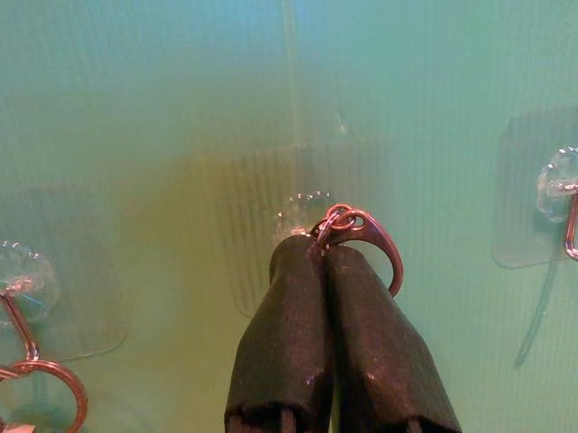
Query: Depth of the surface at (x=209, y=273) minus depth of the surface at (x=51, y=78)? In cm, please.
Result: 2.1
Query: At what distance from the camera does the surface at (x=297, y=35) appear? In cm, please.
Result: 9.7
Query: What is the distance between the camera and the surface at (x=127, y=375)? In cm, please.
Result: 11.8
Query: From the camera, how far is the surface at (x=210, y=152)? In cm, please.
Result: 10.2
Query: is the camera less than 20 cm away from the surface at (x=101, y=232)
Result: Yep
Query: In three-dimensional space, how far apart are the surface at (x=51, y=78) and the surface at (x=373, y=120)? In cm, please.
Result: 8.7
Query: Need depth of the surface at (x=373, y=120) from the camera. In cm, please.
Result: 10.6
